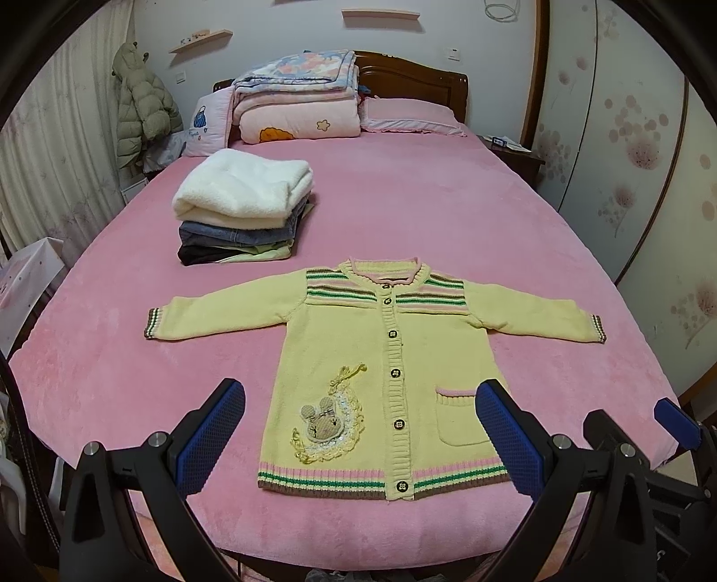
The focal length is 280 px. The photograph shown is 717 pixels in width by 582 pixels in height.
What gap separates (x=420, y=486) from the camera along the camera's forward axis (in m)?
0.25

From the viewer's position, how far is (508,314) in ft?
1.41

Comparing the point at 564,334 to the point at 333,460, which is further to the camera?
the point at 564,334

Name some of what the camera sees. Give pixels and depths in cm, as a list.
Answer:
- nightstand (515,157): 139.3 cm
- yellow knitted cardigan (381,358): 37.3 cm
- pink bed (403,202): 71.4 cm

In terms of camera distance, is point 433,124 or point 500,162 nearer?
point 500,162

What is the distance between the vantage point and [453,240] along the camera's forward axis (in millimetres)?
593

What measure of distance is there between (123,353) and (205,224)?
1.021 feet

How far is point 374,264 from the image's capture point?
0.52 meters

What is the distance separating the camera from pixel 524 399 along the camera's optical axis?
0.32 metres

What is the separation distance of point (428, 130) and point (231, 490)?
1.71m

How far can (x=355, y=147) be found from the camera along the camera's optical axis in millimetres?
1084

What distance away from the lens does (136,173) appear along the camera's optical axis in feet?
4.68

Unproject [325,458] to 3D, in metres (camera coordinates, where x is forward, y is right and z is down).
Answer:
(0.278, -0.035, 0.176)

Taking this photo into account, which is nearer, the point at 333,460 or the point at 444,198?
the point at 333,460

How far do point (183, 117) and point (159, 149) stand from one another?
0.38 meters

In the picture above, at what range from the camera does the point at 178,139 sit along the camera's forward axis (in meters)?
1.35

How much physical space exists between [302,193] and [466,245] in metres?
0.39

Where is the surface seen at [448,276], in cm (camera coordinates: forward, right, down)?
(49.3, 17.3, -5.0)
